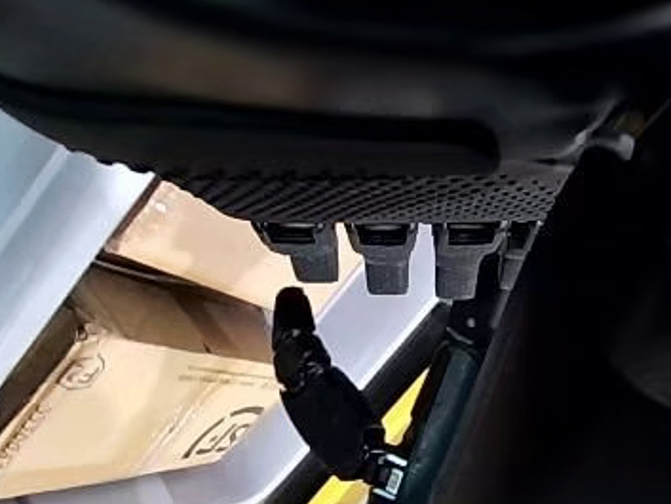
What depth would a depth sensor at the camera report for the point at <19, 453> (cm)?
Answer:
35.9cm
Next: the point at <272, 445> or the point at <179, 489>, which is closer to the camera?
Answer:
the point at <179, 489>
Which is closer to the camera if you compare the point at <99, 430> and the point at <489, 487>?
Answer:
the point at <489, 487>
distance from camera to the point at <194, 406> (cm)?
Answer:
45.0cm
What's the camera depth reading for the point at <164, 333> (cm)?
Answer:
39.0cm
